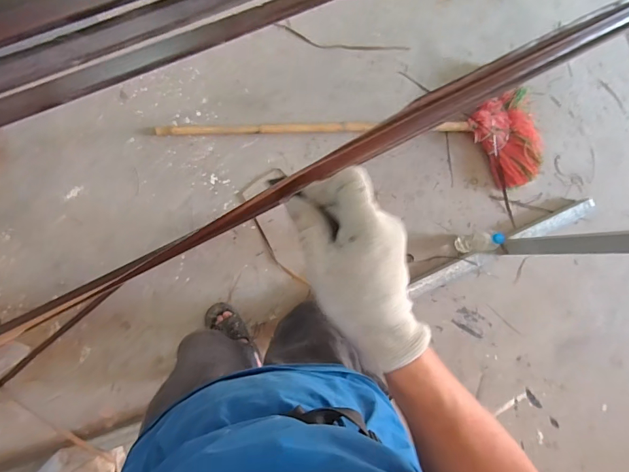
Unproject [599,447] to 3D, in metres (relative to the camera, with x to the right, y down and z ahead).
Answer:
(0.972, 0.722, 1.349)

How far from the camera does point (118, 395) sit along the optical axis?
3.797 ft

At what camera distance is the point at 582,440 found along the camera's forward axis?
1344 millimetres

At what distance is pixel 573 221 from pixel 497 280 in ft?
1.130

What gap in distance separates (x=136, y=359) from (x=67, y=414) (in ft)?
0.748

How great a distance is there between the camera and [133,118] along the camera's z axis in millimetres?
1189

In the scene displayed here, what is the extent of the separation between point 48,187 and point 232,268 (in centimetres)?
57.3

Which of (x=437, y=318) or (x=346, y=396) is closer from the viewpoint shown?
(x=346, y=396)

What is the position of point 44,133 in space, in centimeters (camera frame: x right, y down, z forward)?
(-75.7, -28.9, 110.9)

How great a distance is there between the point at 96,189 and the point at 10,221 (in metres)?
0.247

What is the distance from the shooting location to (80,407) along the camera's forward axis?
3.707 feet

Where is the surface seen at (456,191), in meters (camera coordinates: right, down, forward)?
(0.481, -0.152, 1.338)

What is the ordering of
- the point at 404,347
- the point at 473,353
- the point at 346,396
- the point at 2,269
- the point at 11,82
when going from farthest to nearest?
the point at 473,353 > the point at 2,269 > the point at 346,396 > the point at 11,82 > the point at 404,347

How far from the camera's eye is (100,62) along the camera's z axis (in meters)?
0.352

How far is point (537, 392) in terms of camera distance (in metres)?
1.339

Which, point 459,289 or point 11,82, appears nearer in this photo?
point 11,82

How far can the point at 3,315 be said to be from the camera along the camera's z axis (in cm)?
112.8

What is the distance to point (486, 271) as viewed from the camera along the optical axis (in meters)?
1.333

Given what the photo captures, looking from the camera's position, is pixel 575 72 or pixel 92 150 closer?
pixel 92 150

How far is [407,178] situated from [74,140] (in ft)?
3.331

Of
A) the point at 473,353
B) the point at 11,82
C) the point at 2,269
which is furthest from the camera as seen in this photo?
the point at 473,353

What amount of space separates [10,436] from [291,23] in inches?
57.97

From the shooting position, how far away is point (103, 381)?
1.152 m
